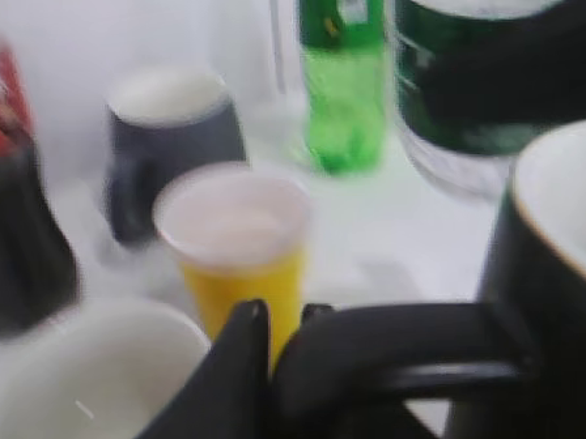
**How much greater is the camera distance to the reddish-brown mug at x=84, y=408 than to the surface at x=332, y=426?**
Around 17.2 cm

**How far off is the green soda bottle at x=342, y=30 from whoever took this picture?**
Around 40.0 cm

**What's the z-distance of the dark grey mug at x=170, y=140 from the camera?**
Around 37.0 cm

